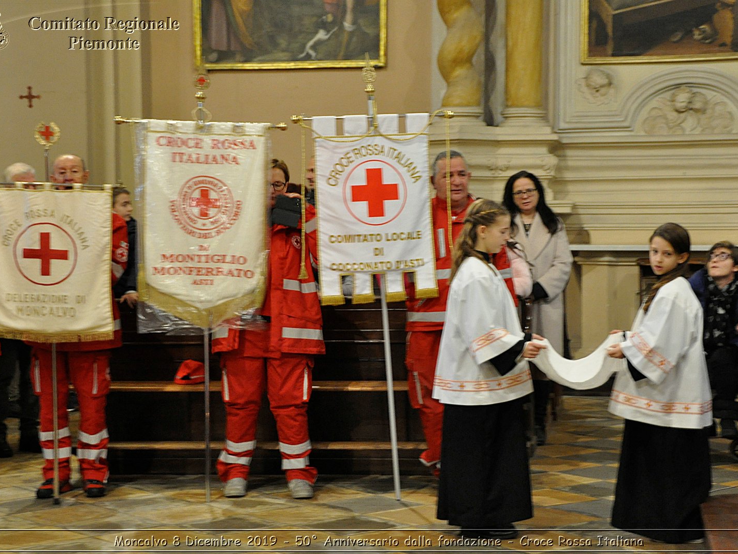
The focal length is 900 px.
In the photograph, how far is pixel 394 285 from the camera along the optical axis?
483 cm

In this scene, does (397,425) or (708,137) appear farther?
(708,137)

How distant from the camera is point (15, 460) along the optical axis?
19.2 ft

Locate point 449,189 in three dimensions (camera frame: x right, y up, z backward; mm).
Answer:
(435, 469, -4855)

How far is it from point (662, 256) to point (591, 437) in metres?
2.55

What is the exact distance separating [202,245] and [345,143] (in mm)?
932

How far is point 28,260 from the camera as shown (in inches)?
189

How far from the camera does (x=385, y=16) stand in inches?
341

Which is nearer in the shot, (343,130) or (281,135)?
(343,130)

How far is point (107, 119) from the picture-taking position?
338 inches

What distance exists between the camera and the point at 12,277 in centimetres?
481

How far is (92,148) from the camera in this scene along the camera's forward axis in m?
8.49

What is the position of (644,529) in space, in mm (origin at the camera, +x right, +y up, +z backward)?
(1242, -1142, -4061)

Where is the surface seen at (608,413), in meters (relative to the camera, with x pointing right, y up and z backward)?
(1.93, -1.10, -7.23)

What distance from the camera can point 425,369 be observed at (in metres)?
4.90

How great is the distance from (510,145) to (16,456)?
4913 mm

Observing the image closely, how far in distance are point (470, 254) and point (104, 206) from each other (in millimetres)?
2029

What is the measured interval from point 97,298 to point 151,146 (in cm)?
86

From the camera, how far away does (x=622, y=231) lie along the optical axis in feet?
27.4

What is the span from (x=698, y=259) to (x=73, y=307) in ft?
17.7
